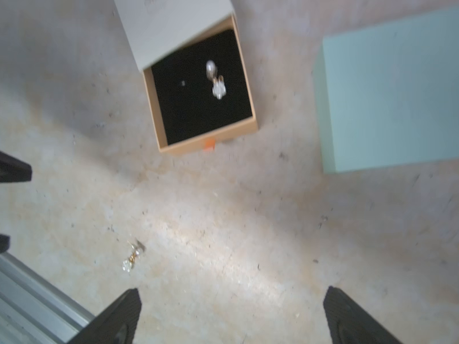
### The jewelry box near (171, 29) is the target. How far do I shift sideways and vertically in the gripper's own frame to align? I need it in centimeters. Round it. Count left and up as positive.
+5, +12

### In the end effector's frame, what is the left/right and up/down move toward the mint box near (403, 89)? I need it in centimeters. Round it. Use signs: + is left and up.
-11, +8

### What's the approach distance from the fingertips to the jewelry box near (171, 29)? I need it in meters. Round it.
0.14

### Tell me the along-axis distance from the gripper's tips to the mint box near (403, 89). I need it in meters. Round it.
0.08

